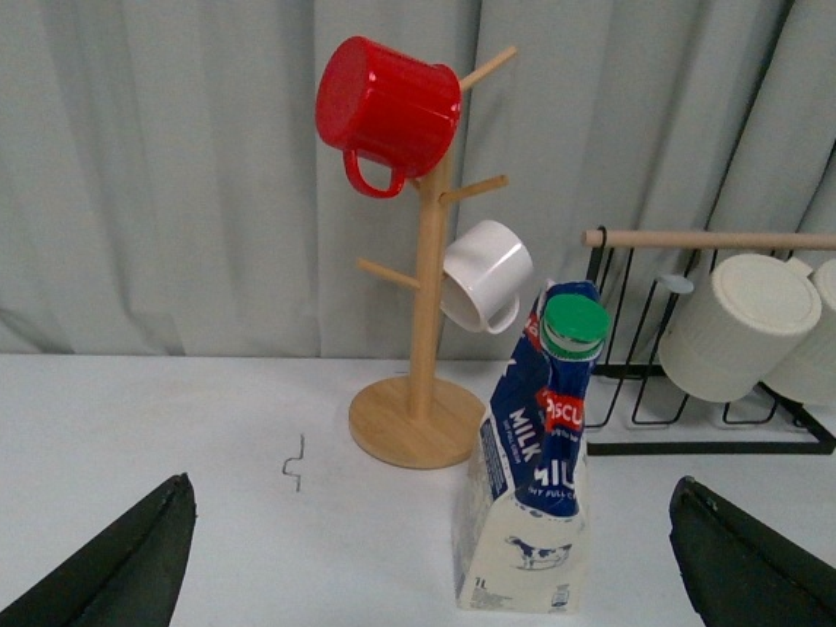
(1) Compute the distance along the gripper's forward axis from the finger tips to the milk.
Solution: 15.0 centimeters
(2) Is the milk to the gripper's left or to its right?
Solution: right
